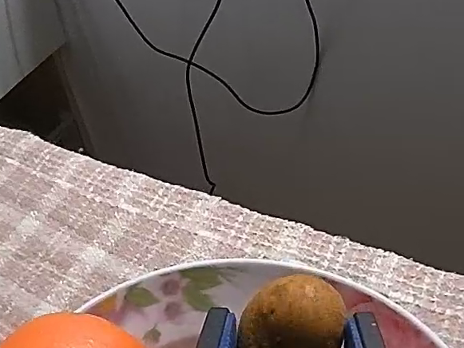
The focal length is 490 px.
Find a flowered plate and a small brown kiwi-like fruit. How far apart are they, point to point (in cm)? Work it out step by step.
Flowered plate: at (164, 307), depth: about 18.2 cm
Small brown kiwi-like fruit: at (292, 322), depth: about 11.3 cm
Offset across the image: about 5.0 cm
Depth offset = 18.2 - 11.3 = 6.9 cm
Distance = sqrt(offset across the image^2 + depth offset^2) = sqrt(5.0^2 + 6.9^2) = 8.5 cm
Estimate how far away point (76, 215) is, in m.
0.251
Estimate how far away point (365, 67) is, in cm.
48.4
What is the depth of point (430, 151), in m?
0.525
